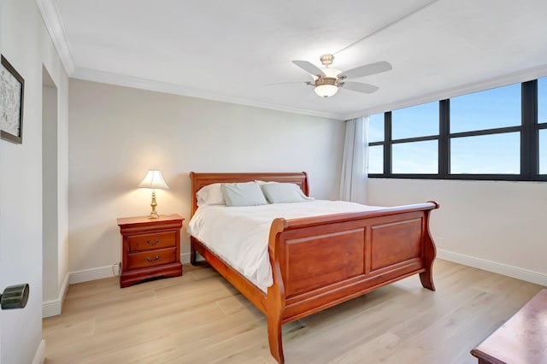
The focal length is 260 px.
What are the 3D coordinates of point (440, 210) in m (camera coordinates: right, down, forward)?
(2.37, 0.41, 3.75)

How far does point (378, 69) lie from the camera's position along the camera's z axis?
7.09 feet

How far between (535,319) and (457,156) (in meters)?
2.76

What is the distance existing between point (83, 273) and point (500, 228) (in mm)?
4898

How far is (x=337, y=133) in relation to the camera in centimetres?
515

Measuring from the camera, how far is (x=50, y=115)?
2287 mm

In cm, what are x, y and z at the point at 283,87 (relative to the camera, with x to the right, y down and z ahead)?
(13, -125, 348)

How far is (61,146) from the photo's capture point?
2.50 metres

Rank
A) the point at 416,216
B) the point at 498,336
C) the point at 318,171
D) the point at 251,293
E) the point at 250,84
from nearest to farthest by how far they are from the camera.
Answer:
the point at 498,336 < the point at 251,293 < the point at 416,216 < the point at 250,84 < the point at 318,171

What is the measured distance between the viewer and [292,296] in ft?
6.15

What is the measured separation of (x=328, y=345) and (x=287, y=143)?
3.20 m

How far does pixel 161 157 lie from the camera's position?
3.39 metres

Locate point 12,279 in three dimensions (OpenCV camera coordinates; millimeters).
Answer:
(-1233, 462, 1247)

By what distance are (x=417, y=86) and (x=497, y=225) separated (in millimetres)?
1983

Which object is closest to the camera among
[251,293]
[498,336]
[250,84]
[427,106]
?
[498,336]

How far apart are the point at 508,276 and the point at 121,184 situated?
469cm

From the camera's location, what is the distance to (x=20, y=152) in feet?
4.56

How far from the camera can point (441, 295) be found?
2631 mm

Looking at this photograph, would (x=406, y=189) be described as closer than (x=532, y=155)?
No

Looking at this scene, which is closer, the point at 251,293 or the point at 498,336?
the point at 498,336

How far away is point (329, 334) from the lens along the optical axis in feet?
6.59

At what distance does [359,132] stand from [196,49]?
132 inches

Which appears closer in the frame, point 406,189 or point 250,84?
point 250,84
